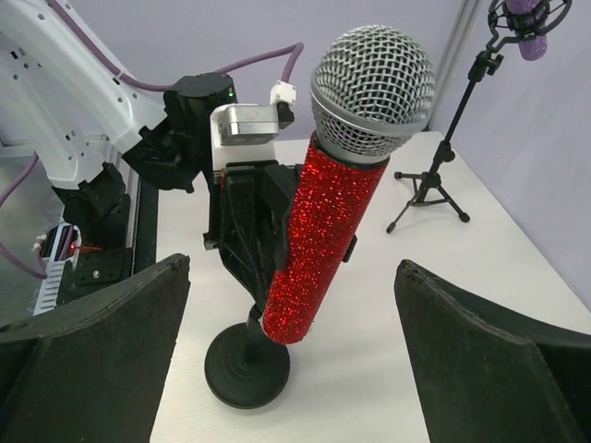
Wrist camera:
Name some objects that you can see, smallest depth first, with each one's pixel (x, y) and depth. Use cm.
- black round microphone stand: [244, 367]; 46.4 cm
- black round microphone stand: [543, 18]; 47.1 cm
- black tripod stand: [485, 63]; 51.2 cm

